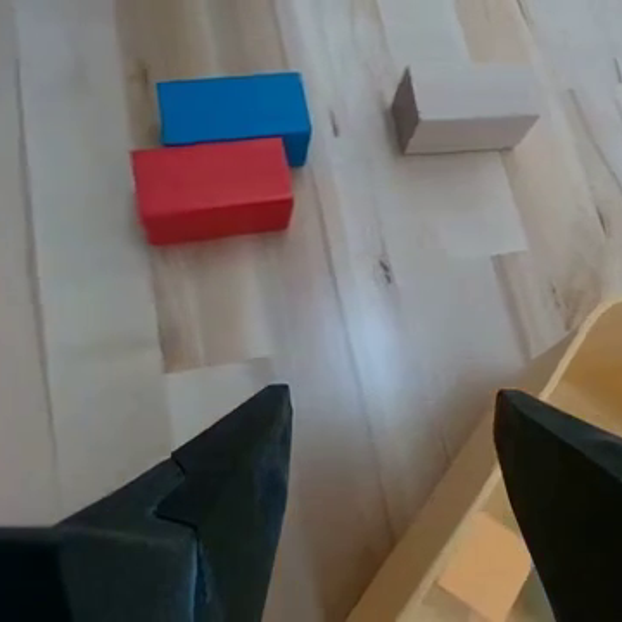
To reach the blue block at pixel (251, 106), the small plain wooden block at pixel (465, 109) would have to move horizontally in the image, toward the left.
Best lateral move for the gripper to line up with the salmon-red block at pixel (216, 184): left.
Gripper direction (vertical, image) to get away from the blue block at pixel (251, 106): down.
